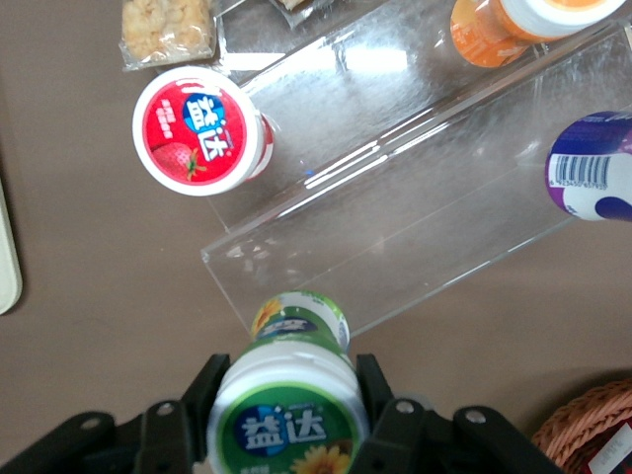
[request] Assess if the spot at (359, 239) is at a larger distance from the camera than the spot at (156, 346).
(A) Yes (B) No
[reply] (B) No
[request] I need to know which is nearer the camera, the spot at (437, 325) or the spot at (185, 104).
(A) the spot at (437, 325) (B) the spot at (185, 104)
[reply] (B) the spot at (185, 104)
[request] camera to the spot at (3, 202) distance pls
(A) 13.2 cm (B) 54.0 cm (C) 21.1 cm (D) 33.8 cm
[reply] (D) 33.8 cm
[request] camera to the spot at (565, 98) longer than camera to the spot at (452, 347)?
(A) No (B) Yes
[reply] (A) No
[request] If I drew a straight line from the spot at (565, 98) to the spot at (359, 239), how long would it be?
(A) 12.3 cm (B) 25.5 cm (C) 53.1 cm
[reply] (A) 12.3 cm
